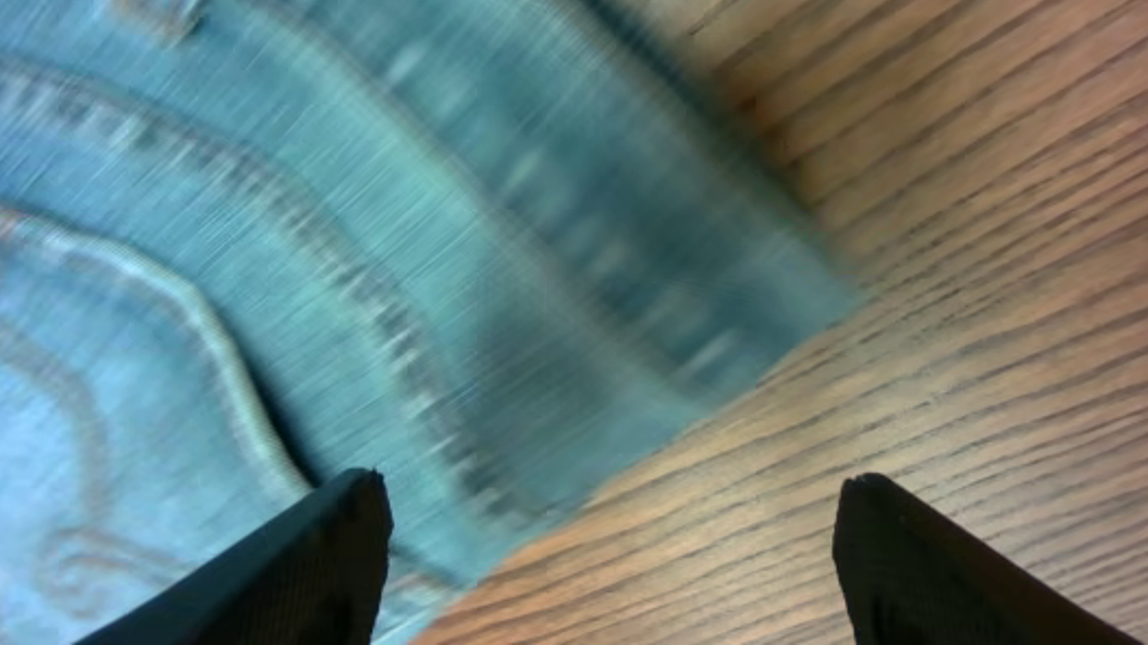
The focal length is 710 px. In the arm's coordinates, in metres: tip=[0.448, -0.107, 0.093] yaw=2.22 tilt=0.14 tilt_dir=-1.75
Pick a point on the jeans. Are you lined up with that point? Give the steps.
Jeans: pixel (290, 88)
Going straight down, the gripper lands at: (648, 268)
Error right in the image ≈ -0.092 m
Error up in the image ≈ 0.046 m
Image right, in the arm's axes = (cos(yaw), sin(yaw)) = (cos(2.22), sin(2.22)) = (-0.605, 0.797)
Image up, in the arm's axes = (-sin(yaw), cos(yaw)) = (-0.797, -0.605)
Move = error right · image right + error up · image up = -0.092 · (-0.605, 0.797) + 0.046 · (-0.797, -0.605) = (0.019, -0.101) m
New position = tip + move = (0.448, -0.107) + (0.019, -0.101) = (0.467, -0.208) m
Distance to move = √(0.019² + (-0.101)²) = 0.103 m
Lined up (within 0.02 m)? 0.103 ≥ 0.02, so no
